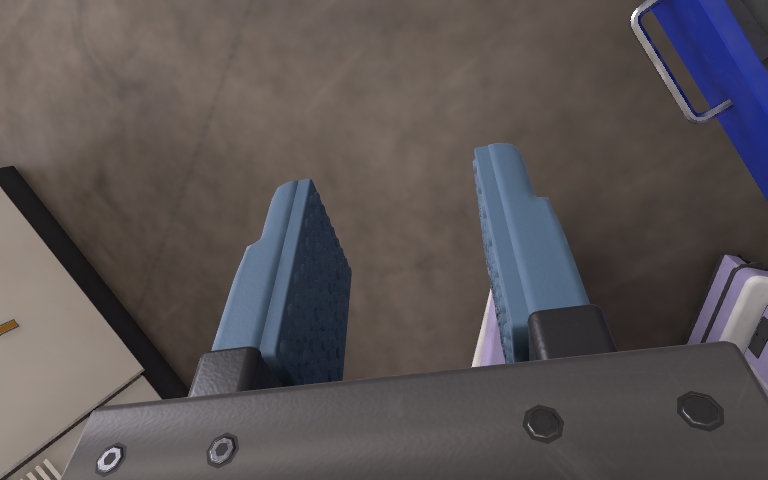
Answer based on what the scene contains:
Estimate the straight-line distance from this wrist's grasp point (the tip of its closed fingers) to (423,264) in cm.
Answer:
119.1

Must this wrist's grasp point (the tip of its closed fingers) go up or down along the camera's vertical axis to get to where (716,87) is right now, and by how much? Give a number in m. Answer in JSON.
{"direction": "up", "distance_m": 0.166}

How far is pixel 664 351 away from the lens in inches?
2.42

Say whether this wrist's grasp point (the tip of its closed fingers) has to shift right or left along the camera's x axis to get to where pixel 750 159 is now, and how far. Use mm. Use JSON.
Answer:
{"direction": "right", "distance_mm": 437}

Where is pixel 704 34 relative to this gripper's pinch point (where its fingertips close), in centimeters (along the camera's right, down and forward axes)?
(31.8, -20.1, 35.0)

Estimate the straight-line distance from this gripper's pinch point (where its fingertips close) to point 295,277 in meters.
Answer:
0.042

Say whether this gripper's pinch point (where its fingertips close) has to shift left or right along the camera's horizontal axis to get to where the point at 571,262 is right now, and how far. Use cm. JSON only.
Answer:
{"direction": "right", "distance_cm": 2.7}

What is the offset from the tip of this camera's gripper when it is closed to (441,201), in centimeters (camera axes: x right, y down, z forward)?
(14.5, -9.5, 111.7)

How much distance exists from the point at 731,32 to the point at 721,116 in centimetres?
16.5

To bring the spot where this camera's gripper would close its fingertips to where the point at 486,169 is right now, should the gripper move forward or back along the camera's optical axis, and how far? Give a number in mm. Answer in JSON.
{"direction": "back", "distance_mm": 24}

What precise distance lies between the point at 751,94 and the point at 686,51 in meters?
0.123

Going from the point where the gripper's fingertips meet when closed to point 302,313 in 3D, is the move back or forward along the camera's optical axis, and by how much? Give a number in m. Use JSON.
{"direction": "back", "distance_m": 0.030}

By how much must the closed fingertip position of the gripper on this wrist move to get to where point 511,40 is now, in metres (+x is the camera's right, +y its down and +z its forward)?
(0.286, -0.450, 0.959)

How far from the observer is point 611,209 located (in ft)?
3.740

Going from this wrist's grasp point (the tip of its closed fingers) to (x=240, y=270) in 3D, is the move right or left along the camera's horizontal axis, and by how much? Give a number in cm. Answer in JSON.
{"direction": "left", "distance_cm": 3.7}

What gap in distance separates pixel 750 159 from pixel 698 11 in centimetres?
21.8

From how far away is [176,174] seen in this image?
1448mm

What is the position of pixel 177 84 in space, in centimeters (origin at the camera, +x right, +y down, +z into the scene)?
(-58.8, -44.3, 135.6)

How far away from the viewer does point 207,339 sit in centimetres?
161.3

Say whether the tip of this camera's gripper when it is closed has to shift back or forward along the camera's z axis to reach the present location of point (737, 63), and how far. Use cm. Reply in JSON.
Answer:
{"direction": "forward", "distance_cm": 32.1}
